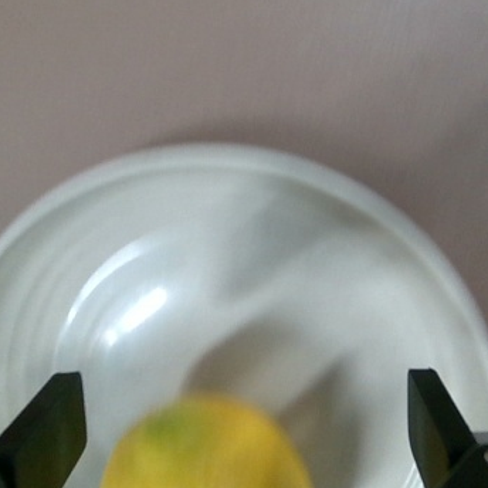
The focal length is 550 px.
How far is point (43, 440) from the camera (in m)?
0.12
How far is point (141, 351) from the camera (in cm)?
20.6
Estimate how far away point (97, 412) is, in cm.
21.1
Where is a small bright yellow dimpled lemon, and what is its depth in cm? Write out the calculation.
Location: (209, 456)
Edges: (112, 455), (300, 455)
Apparent size = 300 − 112 = 188 px
Physical size ≈ 6.3 cm
Depth = focal length × physical size ÷ apparent size = 550 × 6.3 ÷ 188 = 18.4 cm
